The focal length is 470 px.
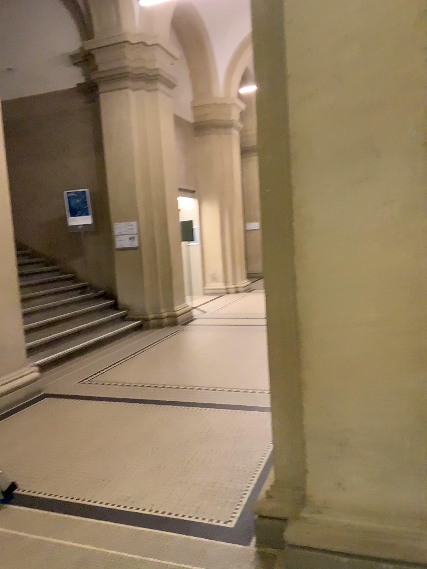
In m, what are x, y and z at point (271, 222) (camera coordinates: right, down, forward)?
(0.26, -0.28, 2.20)

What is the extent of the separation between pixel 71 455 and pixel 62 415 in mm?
847

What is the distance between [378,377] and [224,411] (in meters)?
2.29

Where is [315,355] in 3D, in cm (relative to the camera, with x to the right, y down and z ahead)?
(43, 31, 200)

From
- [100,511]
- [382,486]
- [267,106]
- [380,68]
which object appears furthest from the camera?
[100,511]

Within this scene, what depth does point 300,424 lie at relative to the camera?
88.7 inches

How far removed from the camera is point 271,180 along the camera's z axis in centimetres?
219

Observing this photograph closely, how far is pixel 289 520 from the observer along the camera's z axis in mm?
2219

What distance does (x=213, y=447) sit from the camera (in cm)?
336

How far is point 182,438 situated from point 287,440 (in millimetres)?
1459

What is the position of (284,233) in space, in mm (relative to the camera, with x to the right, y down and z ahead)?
(321, -226, 2162)

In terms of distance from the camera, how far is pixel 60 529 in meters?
2.51

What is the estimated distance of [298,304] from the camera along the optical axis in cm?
206

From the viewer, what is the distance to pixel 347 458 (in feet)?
6.63

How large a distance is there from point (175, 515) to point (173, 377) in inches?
95.1

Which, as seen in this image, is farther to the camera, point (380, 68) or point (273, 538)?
point (273, 538)

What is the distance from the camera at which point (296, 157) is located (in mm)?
1953

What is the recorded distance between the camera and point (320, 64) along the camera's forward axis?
1863 millimetres

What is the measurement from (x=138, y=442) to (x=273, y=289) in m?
1.94

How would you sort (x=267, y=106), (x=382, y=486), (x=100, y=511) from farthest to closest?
1. (x=100, y=511)
2. (x=267, y=106)
3. (x=382, y=486)

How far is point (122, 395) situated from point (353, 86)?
357cm

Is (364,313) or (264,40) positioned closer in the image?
(364,313)
